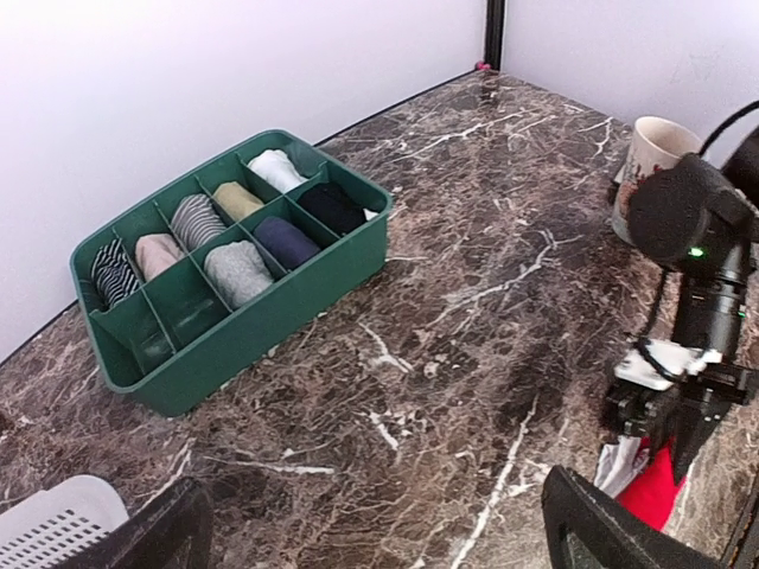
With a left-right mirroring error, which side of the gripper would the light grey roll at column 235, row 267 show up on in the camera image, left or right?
Right
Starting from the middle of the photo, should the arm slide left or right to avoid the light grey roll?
Right
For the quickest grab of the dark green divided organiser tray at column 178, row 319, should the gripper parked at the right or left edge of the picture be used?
Left
